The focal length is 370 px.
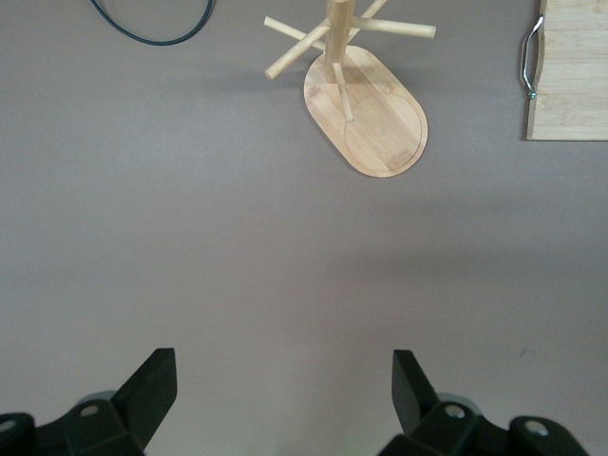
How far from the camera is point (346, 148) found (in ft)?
1.88

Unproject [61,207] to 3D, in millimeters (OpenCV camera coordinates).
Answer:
(-412, -41, 613)

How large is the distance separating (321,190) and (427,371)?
36.9cm

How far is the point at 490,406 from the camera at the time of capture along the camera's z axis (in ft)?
2.14

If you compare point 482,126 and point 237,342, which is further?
point 237,342

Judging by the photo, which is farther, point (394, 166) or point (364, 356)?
point (364, 356)

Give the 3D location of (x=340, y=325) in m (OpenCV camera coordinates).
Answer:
(0.058, 0.160, 0.634)

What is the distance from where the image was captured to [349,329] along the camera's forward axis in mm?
634

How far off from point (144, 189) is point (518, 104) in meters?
0.61

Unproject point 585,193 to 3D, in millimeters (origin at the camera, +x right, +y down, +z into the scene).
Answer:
(446, -62, 584)

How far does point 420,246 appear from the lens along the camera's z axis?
60.7 centimetres

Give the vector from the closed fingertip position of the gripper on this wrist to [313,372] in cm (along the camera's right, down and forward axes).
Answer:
(2.3, 18.7, 48.6)

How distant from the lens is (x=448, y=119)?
22.50 inches

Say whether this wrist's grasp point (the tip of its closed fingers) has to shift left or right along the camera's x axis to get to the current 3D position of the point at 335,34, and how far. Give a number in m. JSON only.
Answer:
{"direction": "right", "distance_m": 0.038}

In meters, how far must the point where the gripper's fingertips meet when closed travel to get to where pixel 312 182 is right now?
0.45

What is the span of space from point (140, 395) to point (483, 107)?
607 mm

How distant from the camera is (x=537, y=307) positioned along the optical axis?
0.62m

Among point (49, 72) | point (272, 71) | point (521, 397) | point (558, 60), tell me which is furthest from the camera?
point (521, 397)

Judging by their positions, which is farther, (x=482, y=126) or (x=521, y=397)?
(x=521, y=397)

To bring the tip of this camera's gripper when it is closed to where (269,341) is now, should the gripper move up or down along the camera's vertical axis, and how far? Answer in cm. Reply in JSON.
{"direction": "down", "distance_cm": 12.9}

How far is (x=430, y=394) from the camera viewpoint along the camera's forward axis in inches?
4.55

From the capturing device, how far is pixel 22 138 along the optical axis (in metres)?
0.60

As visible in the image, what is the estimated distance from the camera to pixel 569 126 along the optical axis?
1.812ft

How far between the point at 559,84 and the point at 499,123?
94 mm

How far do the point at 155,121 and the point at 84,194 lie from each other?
0.17 metres

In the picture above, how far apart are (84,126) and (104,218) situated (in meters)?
0.15

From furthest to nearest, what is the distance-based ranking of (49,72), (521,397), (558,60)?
(521,397), (49,72), (558,60)
